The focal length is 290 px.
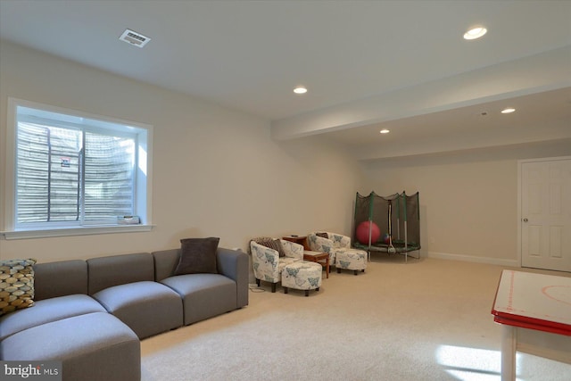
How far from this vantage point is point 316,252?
195 inches

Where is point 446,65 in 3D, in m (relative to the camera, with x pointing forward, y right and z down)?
(2.88, 1.62, -1.26)

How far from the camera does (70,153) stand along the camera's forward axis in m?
3.17

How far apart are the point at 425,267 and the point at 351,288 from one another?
232 centimetres

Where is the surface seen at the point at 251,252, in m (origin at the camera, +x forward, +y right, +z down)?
(4.55, -0.55, 0.99)

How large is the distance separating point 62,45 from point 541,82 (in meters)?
4.39

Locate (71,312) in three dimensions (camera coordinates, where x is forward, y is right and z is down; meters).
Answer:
(2.20, -1.64, 0.94)

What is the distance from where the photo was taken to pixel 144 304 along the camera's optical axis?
2596 mm

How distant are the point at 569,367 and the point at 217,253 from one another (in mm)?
3441

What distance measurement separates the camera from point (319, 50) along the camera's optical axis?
2635mm

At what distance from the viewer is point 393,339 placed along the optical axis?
2662 millimetres

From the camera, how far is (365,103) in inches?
150

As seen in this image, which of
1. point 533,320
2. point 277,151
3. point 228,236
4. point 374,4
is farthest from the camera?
point 277,151

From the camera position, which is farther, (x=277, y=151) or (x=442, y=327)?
(x=277, y=151)

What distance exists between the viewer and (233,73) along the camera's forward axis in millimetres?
3139

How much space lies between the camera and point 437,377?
6.88ft

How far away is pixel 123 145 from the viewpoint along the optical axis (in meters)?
3.57

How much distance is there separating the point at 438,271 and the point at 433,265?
22.5 inches

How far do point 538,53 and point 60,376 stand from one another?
4397mm

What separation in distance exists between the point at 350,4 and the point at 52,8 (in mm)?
2164

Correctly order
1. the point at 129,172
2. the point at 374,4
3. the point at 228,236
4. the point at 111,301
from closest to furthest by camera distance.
1. the point at 374,4
2. the point at 111,301
3. the point at 129,172
4. the point at 228,236

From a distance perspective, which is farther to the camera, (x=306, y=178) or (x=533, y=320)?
(x=306, y=178)

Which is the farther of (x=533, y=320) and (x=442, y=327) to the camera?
(x=442, y=327)
